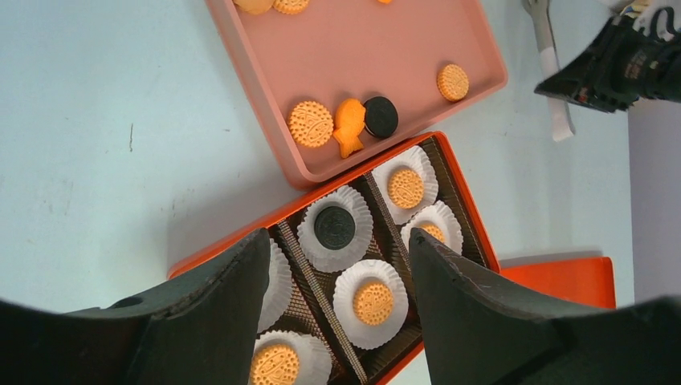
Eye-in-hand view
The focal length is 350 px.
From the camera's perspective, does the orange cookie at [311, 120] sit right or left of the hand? left
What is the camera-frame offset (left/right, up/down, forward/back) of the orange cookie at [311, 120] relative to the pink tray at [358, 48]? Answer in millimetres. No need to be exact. 51 mm to the left, 94 mm down, 47 mm back
